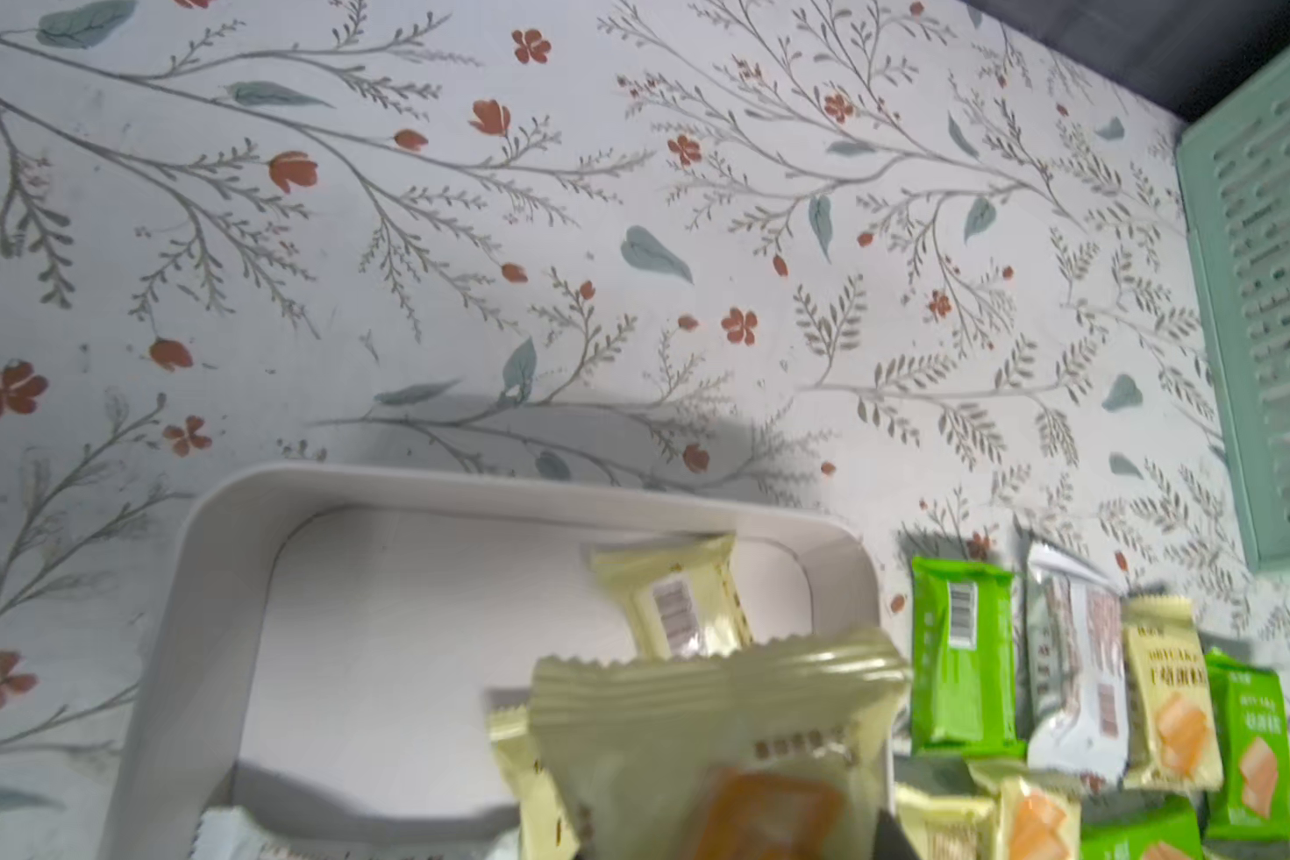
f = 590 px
For the white storage box at [371, 593] to reach the location of the pale yellow cookie packet at [669, 586], what distances along the camera's left/right, up/down and forward/back are needed? [centimeters] No need to be exact. Use signs: + is left and up and forward. -10, 0, 1
Against the pale yellow cookie packet at [669, 586], is the white packet at [1072, 604] positioned right or left in this shot? right
Is the white packet at [1072, 604] wider than what fits between fingers that open to 3 centimeters? (yes/no) Yes
